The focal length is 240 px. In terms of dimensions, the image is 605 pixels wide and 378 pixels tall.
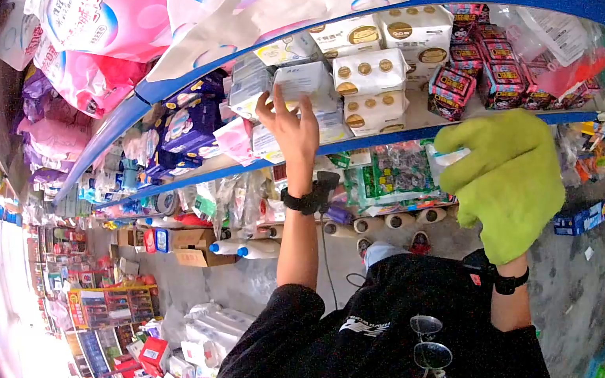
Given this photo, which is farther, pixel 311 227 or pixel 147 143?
pixel 147 143

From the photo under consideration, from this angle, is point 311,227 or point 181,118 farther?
point 181,118

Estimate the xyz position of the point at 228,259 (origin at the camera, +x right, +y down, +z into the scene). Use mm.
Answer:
(-528, 494, 1608)

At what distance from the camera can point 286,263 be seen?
1.338 ft

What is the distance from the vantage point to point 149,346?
3.665ft

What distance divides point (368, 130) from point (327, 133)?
3.16 inches

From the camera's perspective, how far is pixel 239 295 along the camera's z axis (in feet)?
5.644

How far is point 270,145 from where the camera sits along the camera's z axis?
484 millimetres

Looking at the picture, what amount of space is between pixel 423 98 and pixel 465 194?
9.05 inches

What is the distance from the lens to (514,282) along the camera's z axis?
0.699ft

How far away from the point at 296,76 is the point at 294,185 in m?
0.189

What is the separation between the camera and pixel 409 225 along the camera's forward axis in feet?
4.071

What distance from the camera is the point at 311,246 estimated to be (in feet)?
1.330

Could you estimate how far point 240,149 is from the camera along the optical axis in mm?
532

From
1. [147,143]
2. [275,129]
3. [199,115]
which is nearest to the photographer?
[275,129]

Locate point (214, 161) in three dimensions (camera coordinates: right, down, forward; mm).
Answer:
(-253, -77, 657)

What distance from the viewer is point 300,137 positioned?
0.352 metres

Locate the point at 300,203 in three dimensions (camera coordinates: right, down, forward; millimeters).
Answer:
(-4, 23, 382)

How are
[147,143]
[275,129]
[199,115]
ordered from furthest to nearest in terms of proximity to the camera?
[147,143] → [199,115] → [275,129]

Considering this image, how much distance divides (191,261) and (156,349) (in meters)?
0.740

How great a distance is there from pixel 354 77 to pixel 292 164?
0.549 ft

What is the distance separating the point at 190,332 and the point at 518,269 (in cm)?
178.6

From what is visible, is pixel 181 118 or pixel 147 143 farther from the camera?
pixel 147 143
